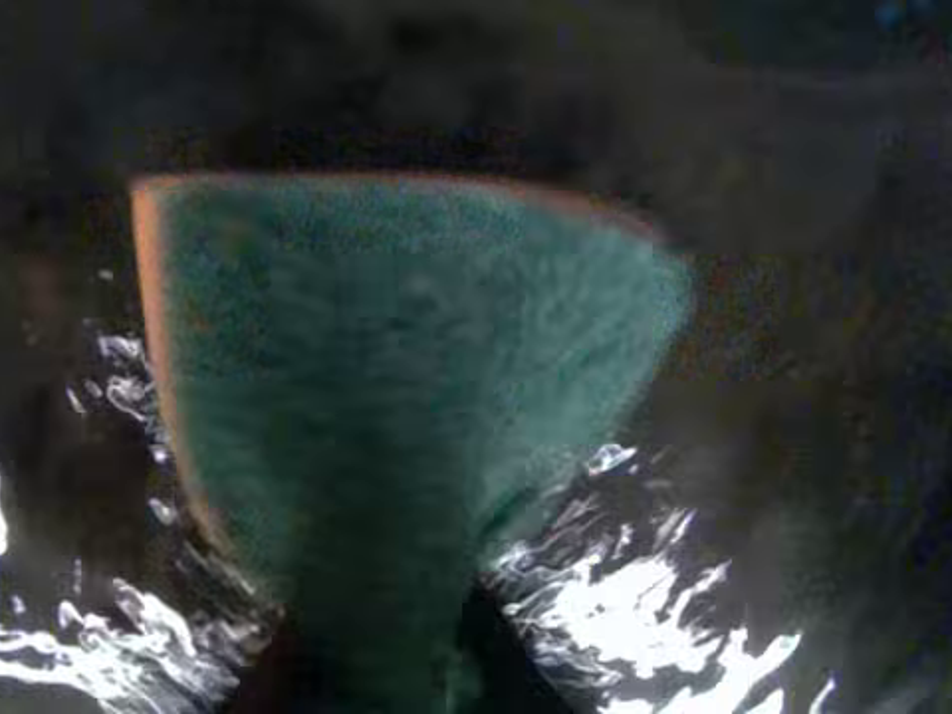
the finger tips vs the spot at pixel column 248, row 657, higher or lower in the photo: higher
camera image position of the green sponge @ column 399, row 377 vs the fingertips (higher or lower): higher
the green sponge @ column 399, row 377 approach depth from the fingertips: 0.6 centimeters
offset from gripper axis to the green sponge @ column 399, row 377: right: 0.1 centimeters; up: 3.2 centimeters
